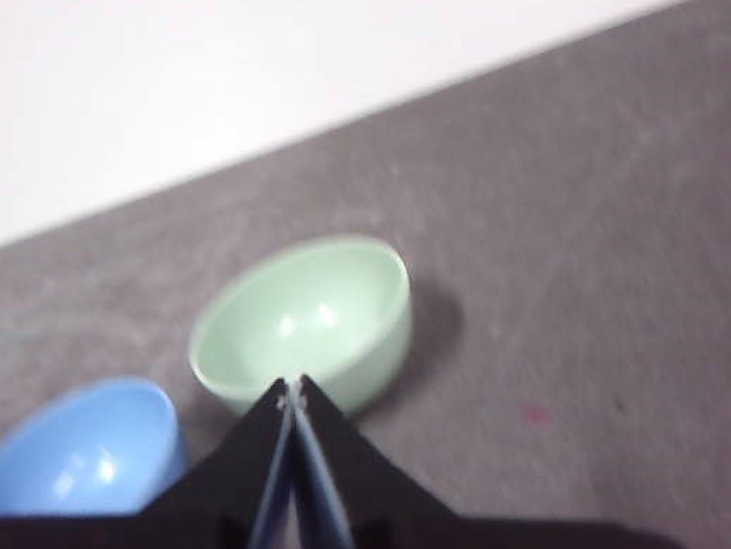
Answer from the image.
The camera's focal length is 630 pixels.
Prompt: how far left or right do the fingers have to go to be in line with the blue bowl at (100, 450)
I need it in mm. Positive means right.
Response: -120

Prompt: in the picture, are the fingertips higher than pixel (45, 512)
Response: yes

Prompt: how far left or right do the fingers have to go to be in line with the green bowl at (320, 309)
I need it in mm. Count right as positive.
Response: 18

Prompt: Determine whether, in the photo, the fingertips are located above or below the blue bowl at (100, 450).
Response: above

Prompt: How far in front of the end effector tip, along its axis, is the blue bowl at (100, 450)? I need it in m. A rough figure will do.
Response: 0.21

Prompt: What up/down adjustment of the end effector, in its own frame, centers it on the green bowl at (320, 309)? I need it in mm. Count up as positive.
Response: -98

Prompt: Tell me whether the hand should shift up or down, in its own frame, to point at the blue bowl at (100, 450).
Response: down

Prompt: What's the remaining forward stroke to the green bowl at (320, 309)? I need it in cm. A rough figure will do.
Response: 26

